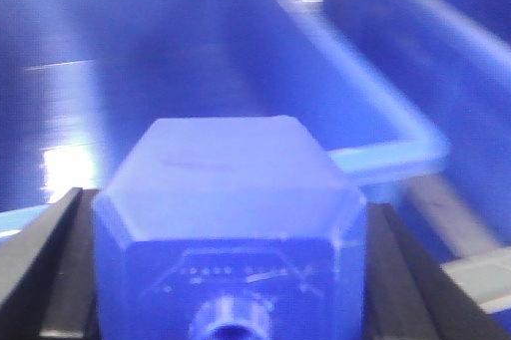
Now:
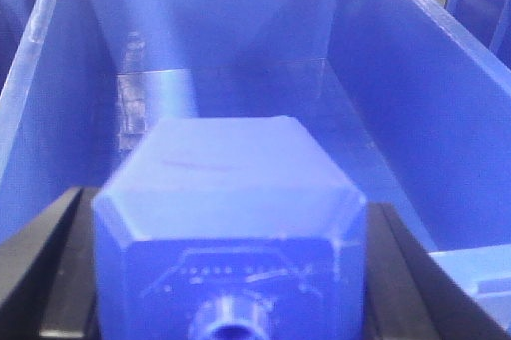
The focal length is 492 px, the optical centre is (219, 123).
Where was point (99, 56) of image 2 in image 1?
[1, 51]
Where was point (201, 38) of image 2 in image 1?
[100, 31]
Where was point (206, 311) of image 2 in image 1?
moved
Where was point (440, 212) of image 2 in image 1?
hidden
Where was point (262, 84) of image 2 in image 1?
[160, 72]
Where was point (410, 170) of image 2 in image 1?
hidden
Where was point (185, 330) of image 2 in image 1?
moved
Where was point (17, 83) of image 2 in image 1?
out of view
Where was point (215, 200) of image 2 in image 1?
moved
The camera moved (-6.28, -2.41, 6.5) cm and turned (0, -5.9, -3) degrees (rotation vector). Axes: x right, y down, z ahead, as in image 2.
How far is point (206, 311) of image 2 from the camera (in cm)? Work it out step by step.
Same point in image 1: it moved, so can't triangulate
Depth ≈ 7.0 cm
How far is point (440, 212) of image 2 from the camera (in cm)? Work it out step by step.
Same point in image 1: hidden, so can't triangulate
Depth ≈ 42.0 cm
